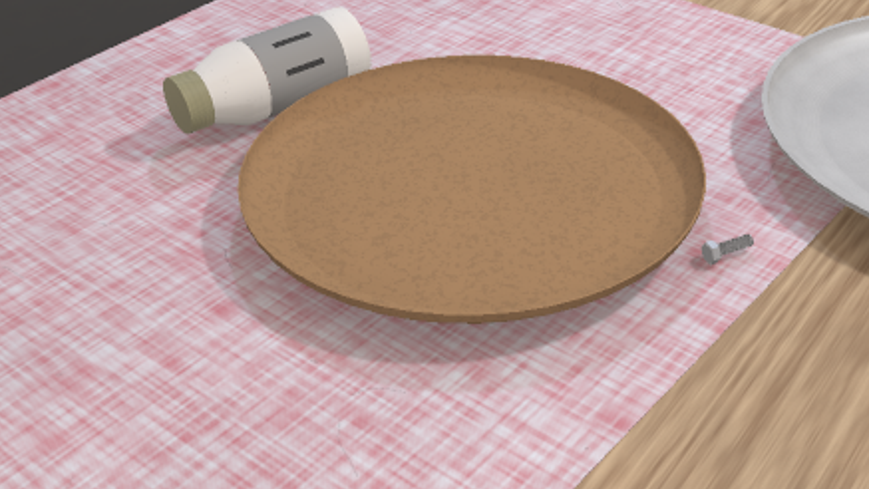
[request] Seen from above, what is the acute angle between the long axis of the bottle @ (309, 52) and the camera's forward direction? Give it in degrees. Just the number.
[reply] 55
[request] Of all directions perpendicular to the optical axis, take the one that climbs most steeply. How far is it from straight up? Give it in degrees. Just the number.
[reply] 37
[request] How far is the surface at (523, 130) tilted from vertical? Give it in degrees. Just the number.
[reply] 90
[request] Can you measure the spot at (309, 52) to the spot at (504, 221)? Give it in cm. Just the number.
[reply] 15
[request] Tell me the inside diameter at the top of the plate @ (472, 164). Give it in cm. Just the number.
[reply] 22
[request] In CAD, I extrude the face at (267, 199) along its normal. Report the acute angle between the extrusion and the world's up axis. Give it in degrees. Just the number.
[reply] 23
